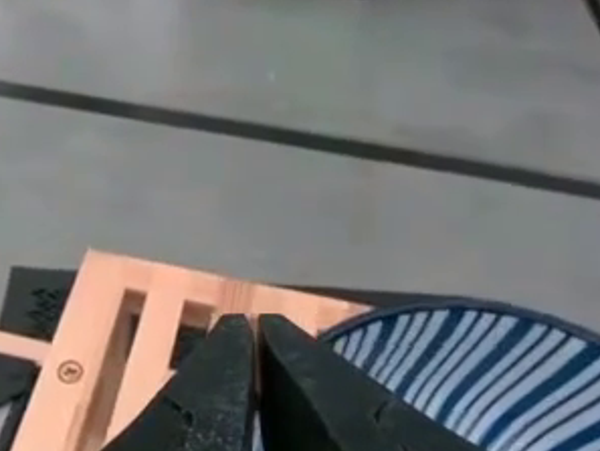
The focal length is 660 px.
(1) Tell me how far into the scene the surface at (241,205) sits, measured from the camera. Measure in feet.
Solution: About 5.1 feet
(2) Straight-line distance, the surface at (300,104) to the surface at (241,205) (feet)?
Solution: About 1.4 feet
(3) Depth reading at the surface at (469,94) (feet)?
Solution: About 6.8 feet
